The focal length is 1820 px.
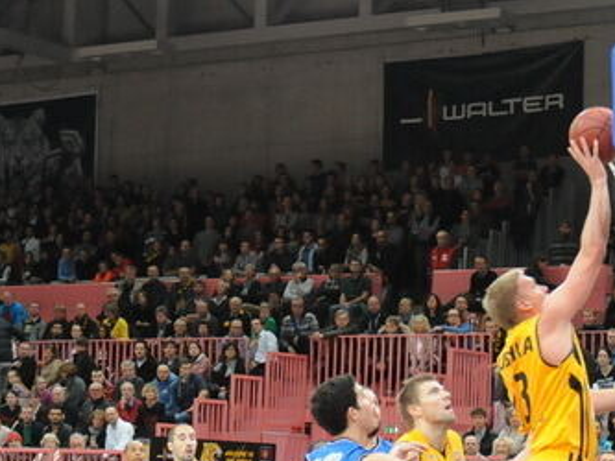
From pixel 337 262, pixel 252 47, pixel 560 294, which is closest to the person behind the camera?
pixel 560 294

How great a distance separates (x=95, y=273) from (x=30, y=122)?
18.8ft

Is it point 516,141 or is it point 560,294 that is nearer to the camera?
point 560,294

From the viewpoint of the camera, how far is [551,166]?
29804 millimetres

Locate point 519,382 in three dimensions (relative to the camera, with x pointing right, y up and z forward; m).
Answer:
(0.94, -0.68, 8.04)

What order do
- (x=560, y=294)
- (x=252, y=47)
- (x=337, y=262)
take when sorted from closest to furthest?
(x=560, y=294) < (x=337, y=262) < (x=252, y=47)

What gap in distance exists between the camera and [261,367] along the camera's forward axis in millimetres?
26270

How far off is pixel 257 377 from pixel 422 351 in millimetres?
2683

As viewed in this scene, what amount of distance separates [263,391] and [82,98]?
13.1 m

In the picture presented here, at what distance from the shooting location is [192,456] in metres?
12.5

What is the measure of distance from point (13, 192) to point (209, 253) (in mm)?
6733

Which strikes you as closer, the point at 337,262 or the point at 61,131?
the point at 337,262

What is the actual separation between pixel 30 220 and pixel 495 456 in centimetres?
1801

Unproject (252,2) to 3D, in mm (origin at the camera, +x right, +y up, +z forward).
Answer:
(-1015, 4274, 34849)

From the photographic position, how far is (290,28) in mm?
33854

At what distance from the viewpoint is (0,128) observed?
38.5 metres

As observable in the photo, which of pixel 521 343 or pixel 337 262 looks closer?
pixel 521 343

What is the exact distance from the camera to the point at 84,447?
79.8ft

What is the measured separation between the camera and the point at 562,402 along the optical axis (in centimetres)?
793

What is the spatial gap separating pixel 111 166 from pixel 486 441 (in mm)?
17756

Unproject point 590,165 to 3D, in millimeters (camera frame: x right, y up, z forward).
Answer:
(1268, 298, 8141)

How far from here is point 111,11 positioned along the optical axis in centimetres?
3682

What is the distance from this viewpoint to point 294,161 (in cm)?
3477
